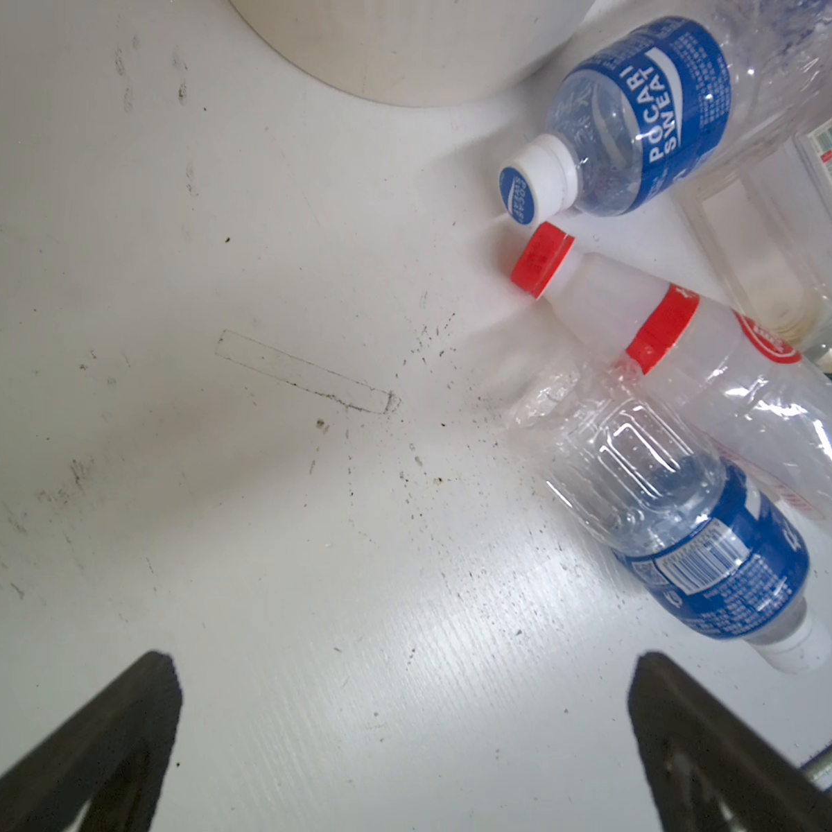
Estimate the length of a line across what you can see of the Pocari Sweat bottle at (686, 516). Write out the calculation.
True size ≈ 5.8 cm
Opposite edges: (630, 570), (737, 467)
Size in the image = √((737 − 630)² + (570 − 467)²) = 149 px
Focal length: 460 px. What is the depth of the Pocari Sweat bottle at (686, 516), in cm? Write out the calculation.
Distance from the camera = focal length × true size ÷ size in the image = 460 × 5.8 ÷ 149 = 17.9 cm
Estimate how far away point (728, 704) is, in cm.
24.0
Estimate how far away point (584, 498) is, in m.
0.195
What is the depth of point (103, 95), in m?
0.214
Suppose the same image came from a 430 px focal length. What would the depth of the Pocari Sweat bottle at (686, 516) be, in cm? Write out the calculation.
Distance from the camera = focal length × true size ÷ size in the image = 430 × 5.8 ÷ 149 = 16.7 cm
